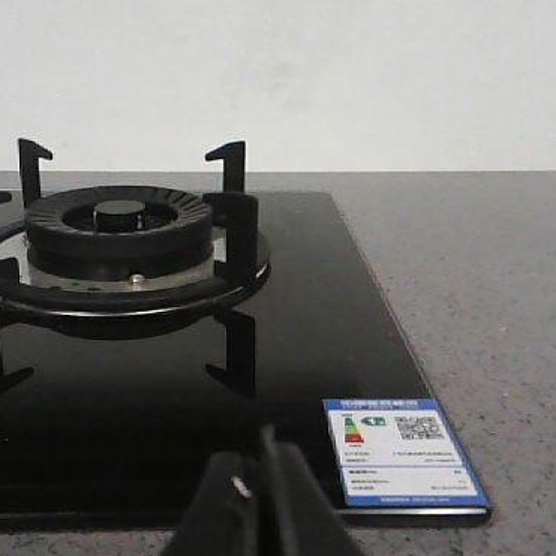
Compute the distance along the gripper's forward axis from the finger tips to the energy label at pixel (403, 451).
about 13.0 cm

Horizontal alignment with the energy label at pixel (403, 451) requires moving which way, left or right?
right

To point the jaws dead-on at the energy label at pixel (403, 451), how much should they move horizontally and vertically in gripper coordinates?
5.3 cm right / 7.0 cm down

